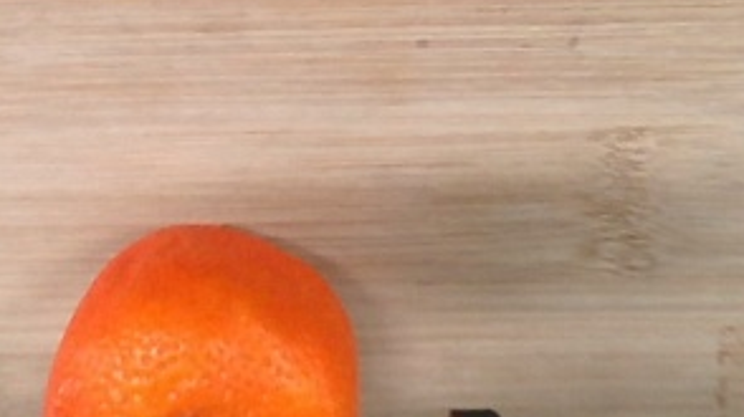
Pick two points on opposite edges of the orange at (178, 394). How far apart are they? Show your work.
True span ≈ 6.6 cm
Edges: (44, 394), (360, 394)
Span in pixels = 360 - 44 = 316 px
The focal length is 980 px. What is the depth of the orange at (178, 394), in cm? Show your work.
Distance = focal length · true span / span in pixels = 980 · 6.6 / 316 = 20.5 cm
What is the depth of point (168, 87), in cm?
23.7
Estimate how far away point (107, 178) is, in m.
0.241
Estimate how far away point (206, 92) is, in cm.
23.7
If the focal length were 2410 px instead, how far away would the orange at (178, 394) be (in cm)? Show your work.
Distance = focal length · true span / span in pixels = 2410 · 6.6 / 316 = 50.3 cm
